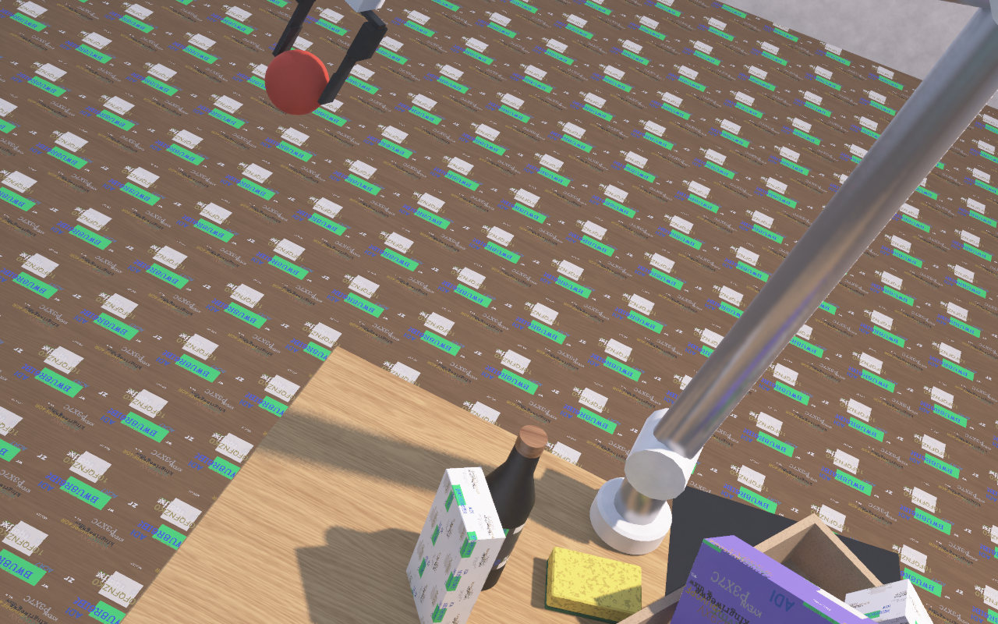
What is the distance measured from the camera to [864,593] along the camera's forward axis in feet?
4.811

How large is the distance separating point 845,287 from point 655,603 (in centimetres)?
240.8

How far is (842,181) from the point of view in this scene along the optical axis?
4076 mm

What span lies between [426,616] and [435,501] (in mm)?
130

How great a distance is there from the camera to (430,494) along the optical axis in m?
1.553

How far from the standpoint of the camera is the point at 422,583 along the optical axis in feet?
4.646

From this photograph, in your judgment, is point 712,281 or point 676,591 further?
point 712,281

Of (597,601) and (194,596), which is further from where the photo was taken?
(597,601)

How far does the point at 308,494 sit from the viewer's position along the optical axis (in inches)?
59.19

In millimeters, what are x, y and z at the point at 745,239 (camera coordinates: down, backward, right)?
(-202, -3706, 690)

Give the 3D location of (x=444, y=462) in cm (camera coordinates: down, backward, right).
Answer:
(18.1, -159.4, -6.6)

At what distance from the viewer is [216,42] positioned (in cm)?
368.1

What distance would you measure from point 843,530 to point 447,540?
6.107 feet

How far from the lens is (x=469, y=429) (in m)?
1.646

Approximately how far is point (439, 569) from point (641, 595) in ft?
0.862

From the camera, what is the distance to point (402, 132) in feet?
11.870

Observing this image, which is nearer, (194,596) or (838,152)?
(194,596)

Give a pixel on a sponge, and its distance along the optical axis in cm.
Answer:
(592, 586), 148.4 cm
